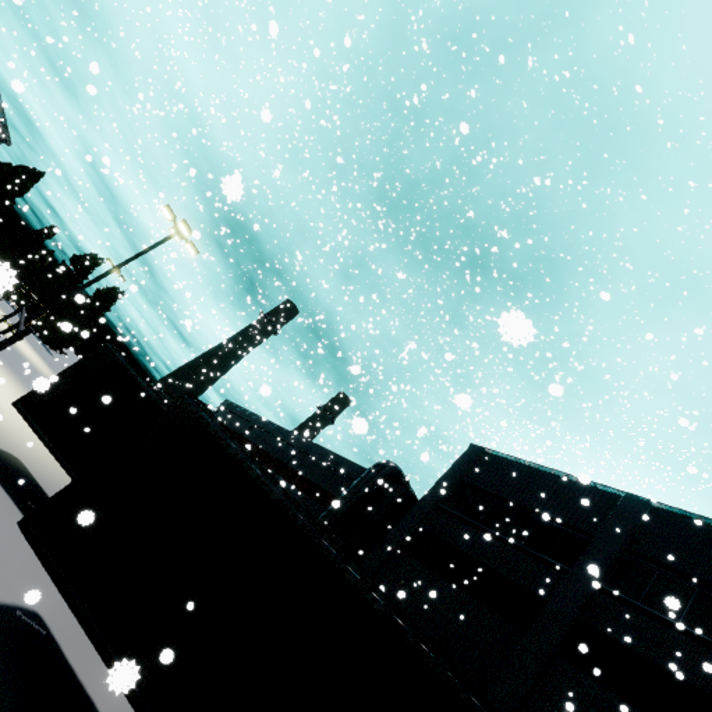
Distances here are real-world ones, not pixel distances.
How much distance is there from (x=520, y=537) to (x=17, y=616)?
1742 cm

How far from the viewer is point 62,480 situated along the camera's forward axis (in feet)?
51.0

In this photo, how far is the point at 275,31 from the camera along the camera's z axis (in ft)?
18.3

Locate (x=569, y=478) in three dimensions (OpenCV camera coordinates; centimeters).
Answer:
(958, 563, 1972)

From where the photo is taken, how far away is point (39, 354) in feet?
147

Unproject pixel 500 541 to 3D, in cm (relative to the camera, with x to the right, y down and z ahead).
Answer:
(622, 803, 1852)

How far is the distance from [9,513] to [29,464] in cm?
483

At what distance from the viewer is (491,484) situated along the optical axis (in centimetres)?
2146

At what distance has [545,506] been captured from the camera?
19033 mm

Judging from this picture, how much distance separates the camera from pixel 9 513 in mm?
9552

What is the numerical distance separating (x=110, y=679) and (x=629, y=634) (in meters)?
16.8

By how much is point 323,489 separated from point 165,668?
23.1 meters

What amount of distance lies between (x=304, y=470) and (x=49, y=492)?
60.7ft

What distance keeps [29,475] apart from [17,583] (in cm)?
635

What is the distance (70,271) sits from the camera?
210ft

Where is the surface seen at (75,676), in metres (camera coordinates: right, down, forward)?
(-4.63, 5.34, 6.88)

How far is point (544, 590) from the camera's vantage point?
629 inches

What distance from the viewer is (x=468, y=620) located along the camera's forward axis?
16.2m
